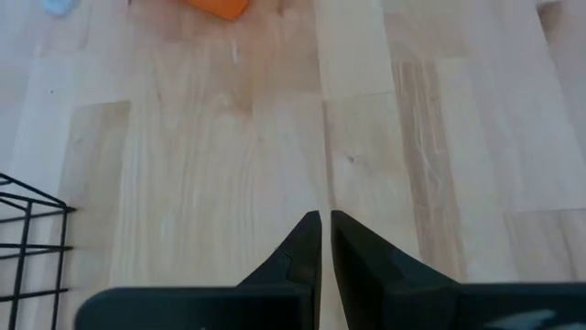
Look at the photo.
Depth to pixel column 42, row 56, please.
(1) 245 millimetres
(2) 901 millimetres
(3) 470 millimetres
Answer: (1)
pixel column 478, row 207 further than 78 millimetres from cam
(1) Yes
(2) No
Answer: (1)
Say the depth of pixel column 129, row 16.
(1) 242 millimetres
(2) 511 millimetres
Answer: (1)
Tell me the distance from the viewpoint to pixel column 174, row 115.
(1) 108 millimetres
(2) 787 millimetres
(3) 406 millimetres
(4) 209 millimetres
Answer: (4)
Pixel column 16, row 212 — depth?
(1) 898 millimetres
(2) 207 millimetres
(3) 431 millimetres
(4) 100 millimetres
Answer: (2)
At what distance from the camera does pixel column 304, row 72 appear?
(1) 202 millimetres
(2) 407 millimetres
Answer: (1)
